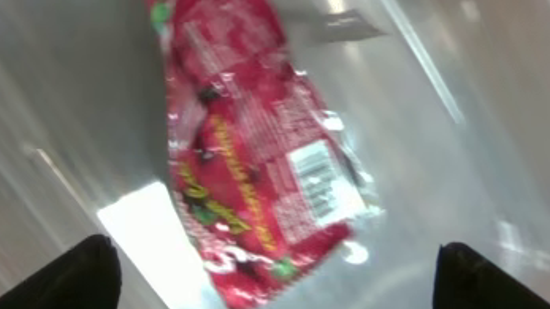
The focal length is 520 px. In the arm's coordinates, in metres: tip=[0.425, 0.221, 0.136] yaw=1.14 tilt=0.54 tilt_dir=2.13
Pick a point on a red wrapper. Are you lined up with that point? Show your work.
Red wrapper: pixel (268, 200)
Spot straight below the gripper: (192, 168)
Offset right in the image: about 0.029 m
Offset up in the image: about -0.013 m
Image right, in the arm's axes = (cos(yaw), sin(yaw)) = (cos(1.14), sin(1.14)) = (0.418, 0.909)
Image up, in the arm's axes = (-sin(yaw), cos(yaw)) = (-0.909, 0.418)
Move = offset right * image right + offset up * image up = 0.029 * (0.418, 0.909) + (-0.013) * (-0.909, 0.418) = (0.024, 0.021) m
New position = tip + move = (0.425, 0.221) + (0.024, 0.021) = (0.449, 0.242) m
Distance to move = sqrt(0.024^2 + 0.021^2) = 0.032 m
Lined up (within 0.02 m)? 0.032 >= 0.02, so no
